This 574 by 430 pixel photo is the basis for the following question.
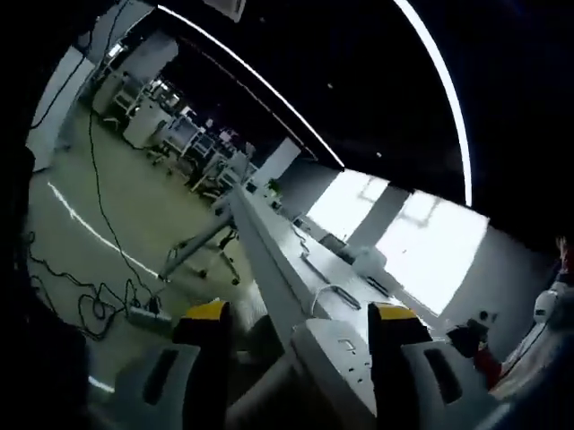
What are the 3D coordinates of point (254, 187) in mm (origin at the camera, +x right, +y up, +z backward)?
(-740, 499, -3114)

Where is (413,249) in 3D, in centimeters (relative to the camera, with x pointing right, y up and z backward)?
(191.8, -53.7, -265.6)

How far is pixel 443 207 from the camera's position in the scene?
8.362ft

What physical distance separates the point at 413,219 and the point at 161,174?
4255mm

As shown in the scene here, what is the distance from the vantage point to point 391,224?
315.8 cm

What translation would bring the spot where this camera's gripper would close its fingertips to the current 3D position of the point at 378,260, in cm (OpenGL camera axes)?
(70.8, -32.6, -137.8)

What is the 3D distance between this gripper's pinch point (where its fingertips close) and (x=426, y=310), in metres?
2.93

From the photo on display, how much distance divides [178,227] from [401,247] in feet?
10.53

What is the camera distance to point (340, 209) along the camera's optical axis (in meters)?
4.33

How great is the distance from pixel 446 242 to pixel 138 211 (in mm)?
3885

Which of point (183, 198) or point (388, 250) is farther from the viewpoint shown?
point (388, 250)

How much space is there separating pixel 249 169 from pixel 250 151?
10.673ft

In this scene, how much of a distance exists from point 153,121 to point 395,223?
4608 mm

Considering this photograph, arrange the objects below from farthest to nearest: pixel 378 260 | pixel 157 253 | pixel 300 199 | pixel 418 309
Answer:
pixel 300 199 → pixel 418 309 → pixel 378 260 → pixel 157 253

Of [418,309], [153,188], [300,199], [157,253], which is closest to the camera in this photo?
[157,253]

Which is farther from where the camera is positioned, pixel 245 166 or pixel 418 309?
pixel 245 166

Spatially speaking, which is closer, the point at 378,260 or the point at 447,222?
the point at 378,260

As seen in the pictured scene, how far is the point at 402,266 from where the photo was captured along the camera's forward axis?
266.3 cm

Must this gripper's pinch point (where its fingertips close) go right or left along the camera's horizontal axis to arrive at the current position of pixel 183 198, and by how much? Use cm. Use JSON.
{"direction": "left", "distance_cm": 156.8}

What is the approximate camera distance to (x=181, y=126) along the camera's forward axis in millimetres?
2392

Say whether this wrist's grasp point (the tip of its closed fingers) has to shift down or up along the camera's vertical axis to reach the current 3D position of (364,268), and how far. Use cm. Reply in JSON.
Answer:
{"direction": "down", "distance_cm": 30.6}

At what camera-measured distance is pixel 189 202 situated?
7.551ft

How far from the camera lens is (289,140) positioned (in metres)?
5.58

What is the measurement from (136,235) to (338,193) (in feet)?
14.24

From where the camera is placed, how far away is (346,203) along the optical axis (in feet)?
14.02

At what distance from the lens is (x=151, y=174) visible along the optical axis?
1946 mm

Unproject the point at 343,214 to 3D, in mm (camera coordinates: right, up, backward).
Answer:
(1042, 57, -4176)
